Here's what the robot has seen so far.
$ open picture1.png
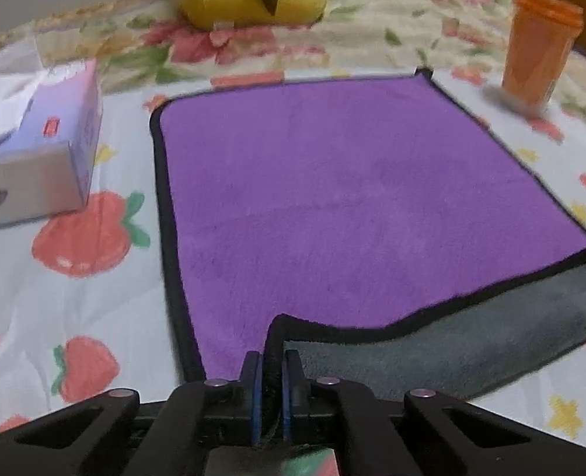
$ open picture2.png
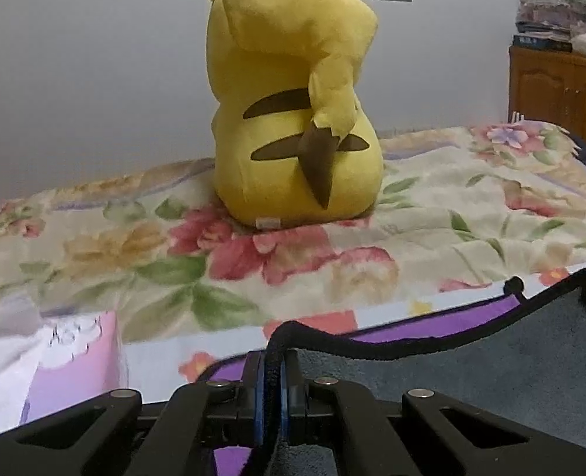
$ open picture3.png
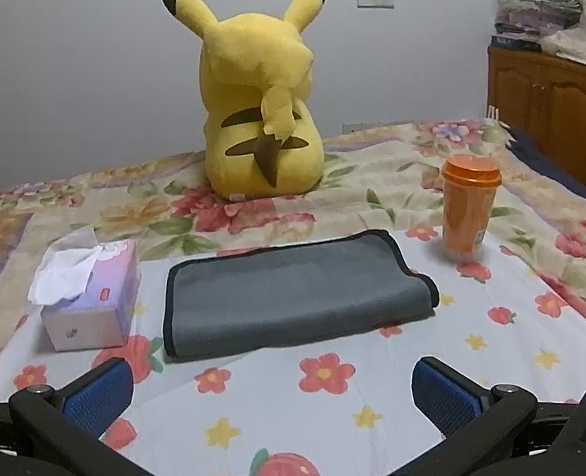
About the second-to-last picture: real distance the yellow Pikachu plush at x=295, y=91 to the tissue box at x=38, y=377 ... 44.1 centimetres
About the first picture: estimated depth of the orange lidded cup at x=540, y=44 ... 37.0 centimetres
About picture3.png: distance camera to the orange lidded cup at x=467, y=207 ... 54.1 centimetres
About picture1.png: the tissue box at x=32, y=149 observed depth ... 23.7 centimetres
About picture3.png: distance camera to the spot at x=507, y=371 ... 39.1 centimetres
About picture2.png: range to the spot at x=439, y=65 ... 164.0 centimetres
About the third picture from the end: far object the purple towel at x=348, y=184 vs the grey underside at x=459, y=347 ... the purple towel
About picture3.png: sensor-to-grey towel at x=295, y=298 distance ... 49.5 centimetres
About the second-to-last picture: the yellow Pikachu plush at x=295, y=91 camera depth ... 52.8 centimetres
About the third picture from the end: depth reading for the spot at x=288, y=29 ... 60.5 centimetres
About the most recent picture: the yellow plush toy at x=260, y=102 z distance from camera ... 78.7 centimetres
